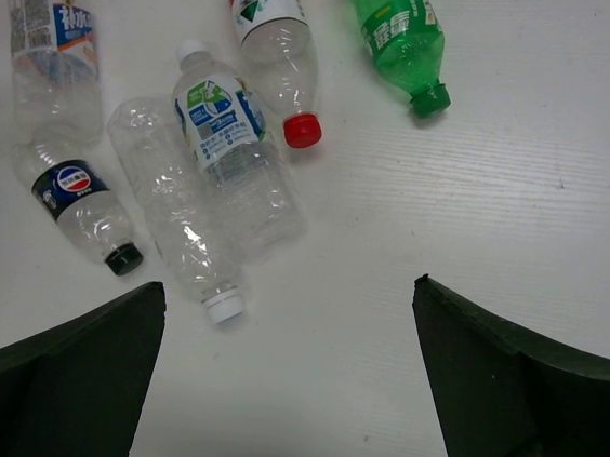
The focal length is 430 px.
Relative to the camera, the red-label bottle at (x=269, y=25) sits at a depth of 36 cm.
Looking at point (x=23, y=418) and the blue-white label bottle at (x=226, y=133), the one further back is the blue-white label bottle at (x=226, y=133).
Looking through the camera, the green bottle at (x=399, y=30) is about 34 cm away.
